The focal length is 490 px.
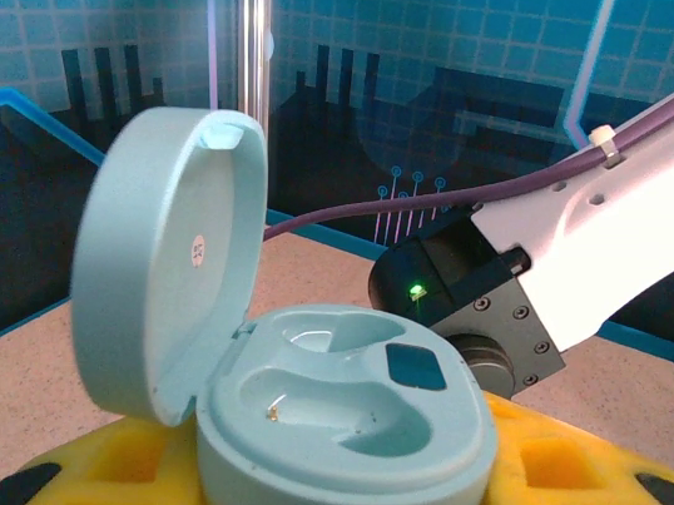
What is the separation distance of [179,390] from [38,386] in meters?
0.519

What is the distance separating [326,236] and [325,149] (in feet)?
0.497

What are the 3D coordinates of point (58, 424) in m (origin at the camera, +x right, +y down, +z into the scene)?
(-0.262, 0.161, 0.460)

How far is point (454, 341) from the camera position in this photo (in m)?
0.187

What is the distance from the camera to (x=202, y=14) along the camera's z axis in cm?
69.7

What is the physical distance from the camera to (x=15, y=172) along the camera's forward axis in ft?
1.774

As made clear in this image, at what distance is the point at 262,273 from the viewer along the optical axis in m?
0.715

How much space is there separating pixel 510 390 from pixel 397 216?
2.045ft

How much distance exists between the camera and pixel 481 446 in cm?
6.6

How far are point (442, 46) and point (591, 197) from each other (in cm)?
54.0

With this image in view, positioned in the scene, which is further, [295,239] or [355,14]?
[295,239]

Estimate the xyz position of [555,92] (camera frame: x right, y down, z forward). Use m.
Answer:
(0.280, -0.206, 0.614)

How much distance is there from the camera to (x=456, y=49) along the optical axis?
2.135 ft

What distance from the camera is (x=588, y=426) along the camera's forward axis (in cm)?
50.8

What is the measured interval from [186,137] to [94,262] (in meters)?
0.020

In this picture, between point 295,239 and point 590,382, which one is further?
point 295,239

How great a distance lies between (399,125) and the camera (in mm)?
736

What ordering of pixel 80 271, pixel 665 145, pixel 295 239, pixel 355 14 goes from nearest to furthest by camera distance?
1. pixel 80 271
2. pixel 665 145
3. pixel 355 14
4. pixel 295 239

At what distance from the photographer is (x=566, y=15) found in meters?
0.576

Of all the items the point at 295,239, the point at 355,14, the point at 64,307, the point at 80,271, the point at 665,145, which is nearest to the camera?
the point at 80,271

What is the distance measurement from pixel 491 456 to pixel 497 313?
12.8 centimetres

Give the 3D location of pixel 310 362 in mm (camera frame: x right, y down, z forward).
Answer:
(-4, 18, 79)

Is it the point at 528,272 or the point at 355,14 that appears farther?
the point at 355,14
